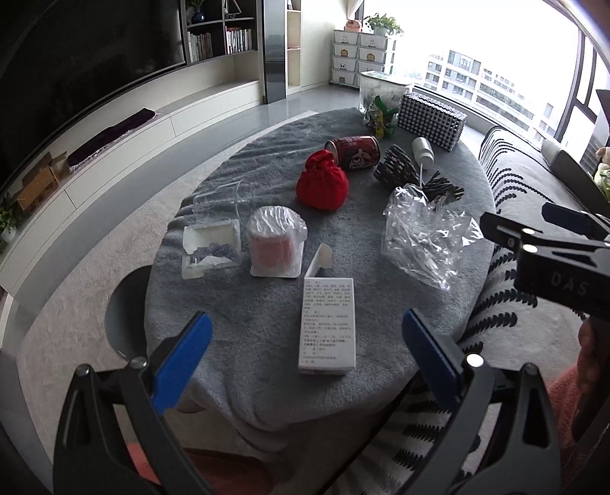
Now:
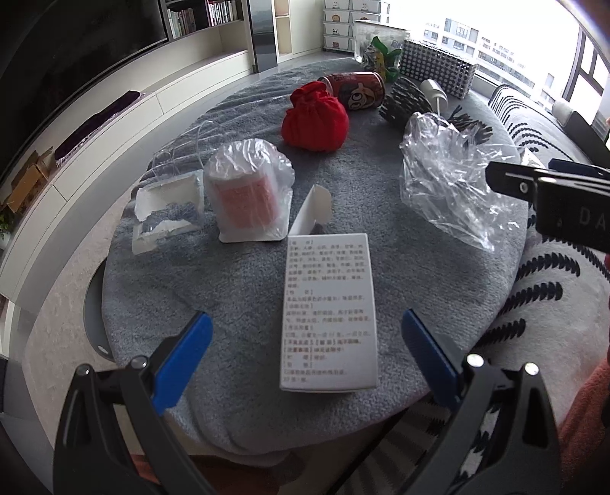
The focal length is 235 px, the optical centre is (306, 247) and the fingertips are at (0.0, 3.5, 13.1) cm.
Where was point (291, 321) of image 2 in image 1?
[305, 328]
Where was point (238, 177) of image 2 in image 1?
[273, 236]
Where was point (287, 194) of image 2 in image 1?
[300, 245]
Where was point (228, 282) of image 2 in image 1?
[259, 304]
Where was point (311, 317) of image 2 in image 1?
[317, 326]
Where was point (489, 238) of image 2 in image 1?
[446, 280]
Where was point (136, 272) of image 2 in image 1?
[181, 292]
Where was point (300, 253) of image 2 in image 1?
[312, 289]
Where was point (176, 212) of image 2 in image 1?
[213, 248]
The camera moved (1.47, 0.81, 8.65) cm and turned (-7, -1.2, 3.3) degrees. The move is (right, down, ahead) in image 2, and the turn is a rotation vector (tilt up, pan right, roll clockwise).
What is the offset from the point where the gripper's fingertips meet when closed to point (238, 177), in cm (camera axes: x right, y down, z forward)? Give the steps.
In image 1: (273, 236)
Lens distortion: too large to triangulate
Depth: about 14.4 cm
Right of the camera: about -4.4 cm
Down from the camera: about -4.6 cm
From the fingertips = (right, down, depth) - fingertips = (-4.4, -4.6, 14.4) - (0.0, 3.5, 13.1) = (-4.4, -8.1, 1.3) cm
Between the fingers? no
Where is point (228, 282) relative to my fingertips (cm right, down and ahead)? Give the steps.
In image 1: (259, 304)
Lens distortion: small
Corrected for the turn = (259, 304) rotated by (7, 1.2, -3.3) degrees = (268, 277)
Parallax in x = 268 - 228 = 40 px
Pixels from centre = 268 - 306 = -38 px
Depth = (focal length * move right - pixels from centre * move ahead) / parallax = (235 * 1.47 - (-38) * 8.65) / 40 = (345.45 - (-328.7)) / 40 = 674.15 / 40 = 16.9 cm
Right of the camera: about -5.9 cm
Down from the camera: about 2.6 cm
From the fingertips = (right, down, depth) - fingertips = (-5.9, 2.6, 16.9) - (0.0, 3.5, 13.1) = (-5.9, -0.9, 3.8) cm
Between the fingers? no
